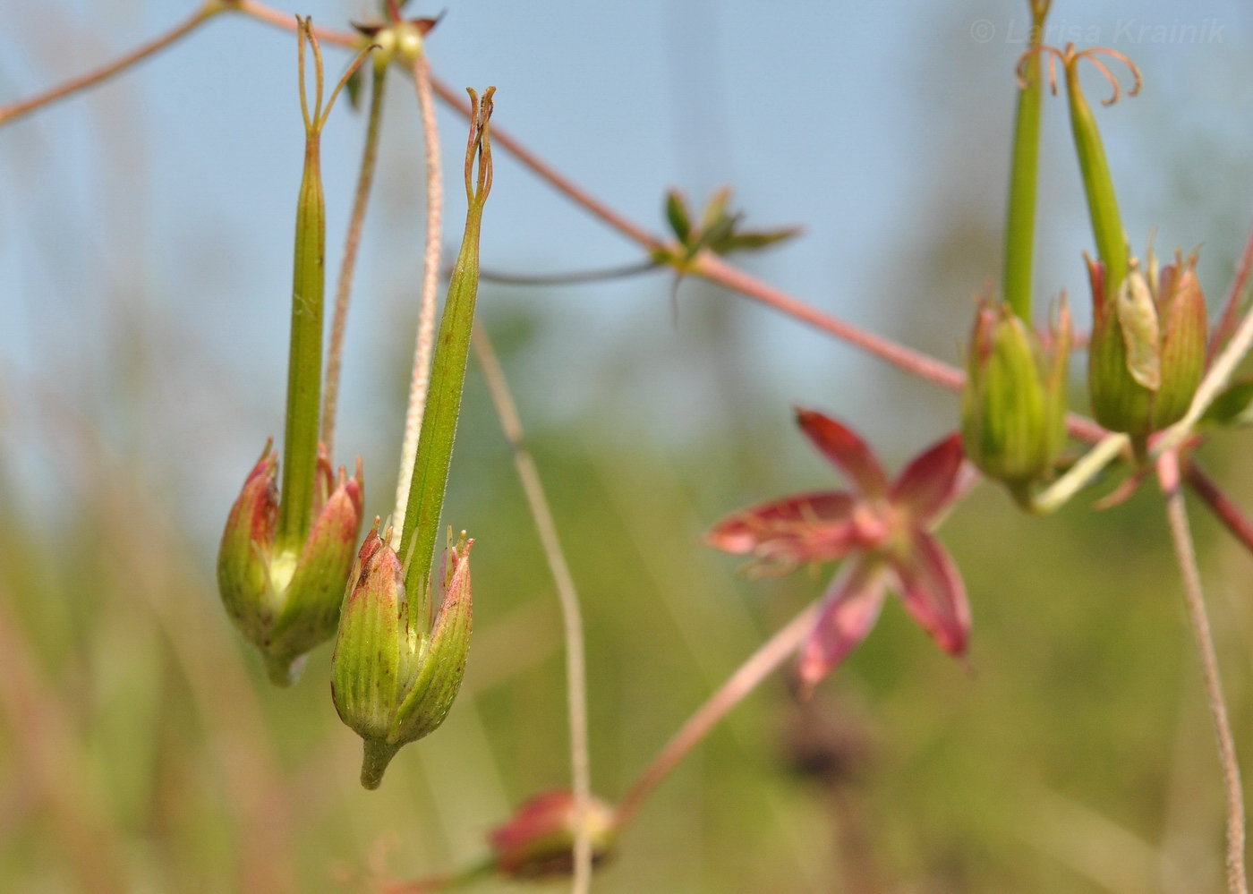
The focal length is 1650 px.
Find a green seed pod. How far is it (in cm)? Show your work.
Position in the image: (313, 505)
Endpoints: (284, 685), (309, 24)
Apparent span = √((309 − 284)² + (685 − 24)²) = 661 px
Actual span ≈ 2.9 cm
Depth = focal length × actual span ÷ apparent span = 1650 × 2.9 ÷ 661 = 7.2 cm
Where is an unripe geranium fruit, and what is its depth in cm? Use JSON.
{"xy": [398, 652], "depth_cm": 6.2}
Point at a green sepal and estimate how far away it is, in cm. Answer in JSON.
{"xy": [369, 642], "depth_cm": 6.2}
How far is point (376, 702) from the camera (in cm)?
6.1
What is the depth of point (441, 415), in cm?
6.0
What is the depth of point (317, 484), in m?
0.07
